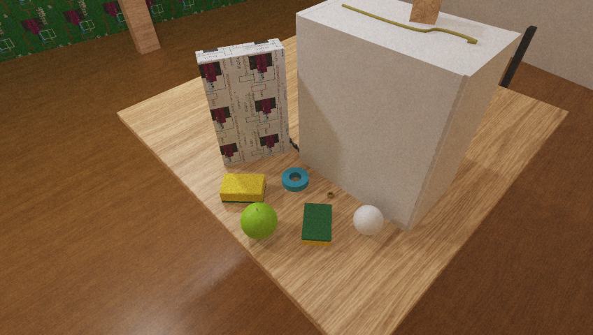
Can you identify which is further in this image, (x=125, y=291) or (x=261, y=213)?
(x=125, y=291)

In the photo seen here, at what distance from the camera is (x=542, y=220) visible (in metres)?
1.687

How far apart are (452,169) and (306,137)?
35.1 cm

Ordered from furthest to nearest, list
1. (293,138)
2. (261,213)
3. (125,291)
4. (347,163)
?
(125,291) > (293,138) > (347,163) > (261,213)

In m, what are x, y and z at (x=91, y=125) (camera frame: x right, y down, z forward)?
(-1.462, -0.296, 2.339)

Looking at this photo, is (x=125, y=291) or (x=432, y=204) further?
(x=125, y=291)

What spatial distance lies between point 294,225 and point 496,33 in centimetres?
54.6

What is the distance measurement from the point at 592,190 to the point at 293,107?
1.824m

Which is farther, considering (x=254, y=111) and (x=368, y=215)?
(x=254, y=111)

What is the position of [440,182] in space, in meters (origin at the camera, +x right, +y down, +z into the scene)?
(0.311, 0.032, 0.710)

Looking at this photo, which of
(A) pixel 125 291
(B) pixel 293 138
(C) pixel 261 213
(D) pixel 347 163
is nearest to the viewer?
(C) pixel 261 213

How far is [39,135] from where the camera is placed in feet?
7.468

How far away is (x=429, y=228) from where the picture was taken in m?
0.754

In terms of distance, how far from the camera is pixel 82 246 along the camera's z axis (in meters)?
1.648

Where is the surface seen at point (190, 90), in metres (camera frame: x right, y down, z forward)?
(-0.384, -0.280, 1.190)

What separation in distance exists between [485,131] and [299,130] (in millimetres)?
578

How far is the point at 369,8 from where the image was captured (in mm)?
653

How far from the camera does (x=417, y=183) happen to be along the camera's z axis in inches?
25.18

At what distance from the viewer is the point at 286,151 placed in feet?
3.081

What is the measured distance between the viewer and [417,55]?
511mm

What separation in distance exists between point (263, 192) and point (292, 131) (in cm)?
26.2

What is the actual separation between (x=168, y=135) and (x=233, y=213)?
1.261ft

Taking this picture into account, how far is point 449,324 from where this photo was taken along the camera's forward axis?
4.413ft
